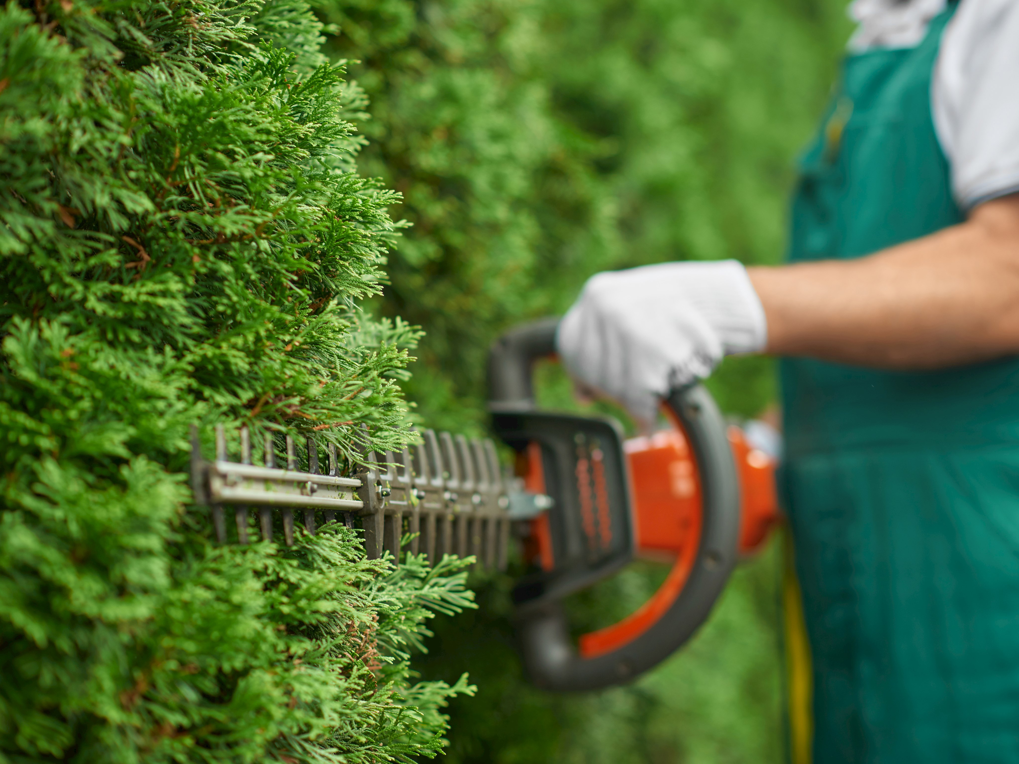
(1) Measure the straight-line distance from the white work glove at (659, 329) to the hedge trimmer at (542, 508). [millimeters] Roughly is fine. Spell it out.
Solution: One hundred thirty-six millimetres
(2) Can I get the width of the hedge trimmer at (542, 508), in millimeters? Roughly is fine. Spell it out.
Solution: Two hundred twenty-nine millimetres
(3) Can you estimate how long the trimmer front handle at (613, 522) is, in millimeters? Roughly is fine. Spell it out.
Solution: Two hundred thirty-three millimetres
